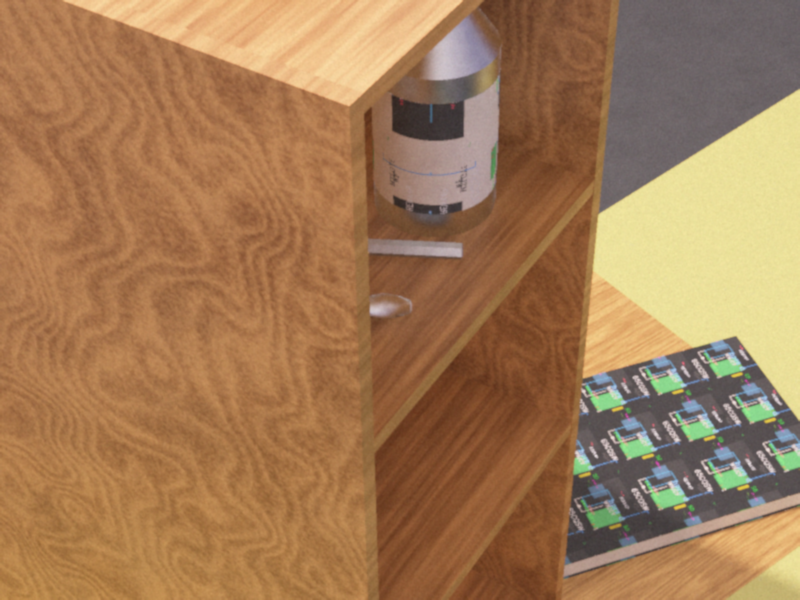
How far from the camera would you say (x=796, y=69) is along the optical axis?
2.736m

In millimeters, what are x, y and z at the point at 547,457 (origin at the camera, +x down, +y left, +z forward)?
(93, -87, 958)

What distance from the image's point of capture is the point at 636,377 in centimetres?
125.3

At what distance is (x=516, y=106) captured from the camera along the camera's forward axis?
846 millimetres

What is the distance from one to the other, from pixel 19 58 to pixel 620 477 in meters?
0.641

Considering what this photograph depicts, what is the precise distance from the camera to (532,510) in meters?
1.049

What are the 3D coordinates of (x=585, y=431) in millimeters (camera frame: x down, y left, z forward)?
(99, -139, 1212)

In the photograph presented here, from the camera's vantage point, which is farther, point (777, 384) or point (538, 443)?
point (777, 384)

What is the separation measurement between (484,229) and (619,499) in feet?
1.330

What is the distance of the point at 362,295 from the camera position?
649mm

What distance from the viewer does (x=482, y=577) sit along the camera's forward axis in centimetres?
112.4

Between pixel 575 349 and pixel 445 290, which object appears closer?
pixel 445 290

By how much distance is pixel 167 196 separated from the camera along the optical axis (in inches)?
26.52

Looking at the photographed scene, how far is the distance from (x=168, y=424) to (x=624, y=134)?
1.912 m

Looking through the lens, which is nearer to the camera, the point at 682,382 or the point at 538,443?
the point at 538,443

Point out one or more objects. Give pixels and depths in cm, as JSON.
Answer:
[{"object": "book", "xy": [678, 454], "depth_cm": 119.5}]

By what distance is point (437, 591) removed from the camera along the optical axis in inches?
34.85

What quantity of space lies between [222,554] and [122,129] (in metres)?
0.265
